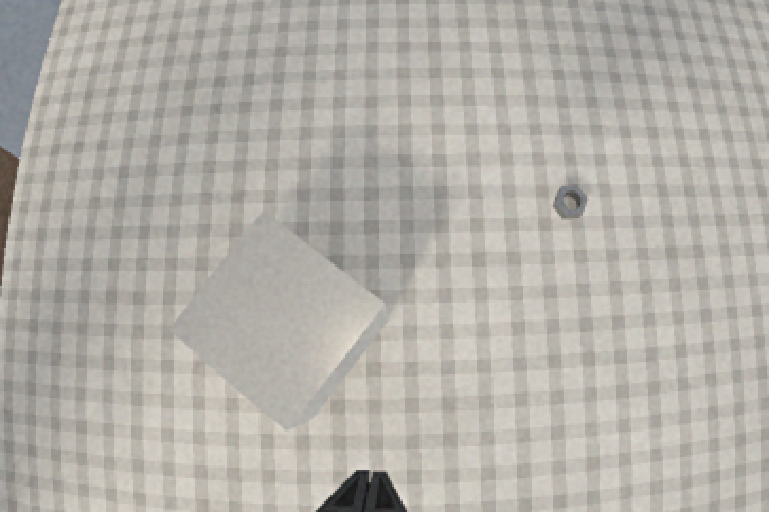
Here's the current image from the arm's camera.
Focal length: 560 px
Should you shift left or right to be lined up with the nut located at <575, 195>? right
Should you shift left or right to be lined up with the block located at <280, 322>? left
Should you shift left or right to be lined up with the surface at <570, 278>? right
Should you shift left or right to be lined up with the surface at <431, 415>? right
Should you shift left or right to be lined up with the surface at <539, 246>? right
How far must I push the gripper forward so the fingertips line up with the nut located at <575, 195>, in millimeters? 179 mm
